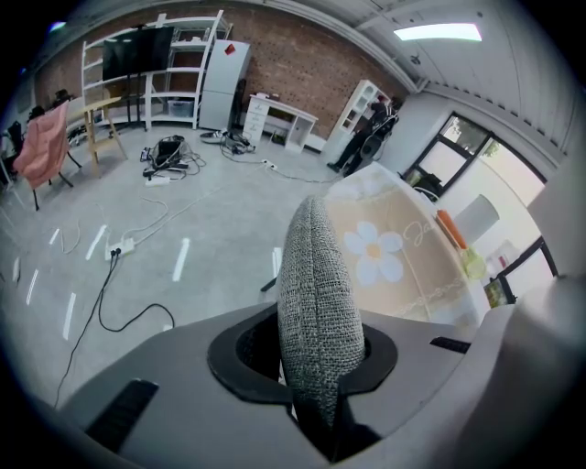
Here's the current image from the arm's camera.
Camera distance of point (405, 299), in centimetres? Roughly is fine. roughly 28 centimetres
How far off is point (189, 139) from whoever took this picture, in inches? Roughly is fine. roughly 58 inches
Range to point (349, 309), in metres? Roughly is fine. roughly 0.07 metres
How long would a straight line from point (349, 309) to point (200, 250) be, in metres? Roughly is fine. roughly 0.94 metres
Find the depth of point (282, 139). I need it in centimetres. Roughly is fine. roughly 248 centimetres
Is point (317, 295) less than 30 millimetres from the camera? nope
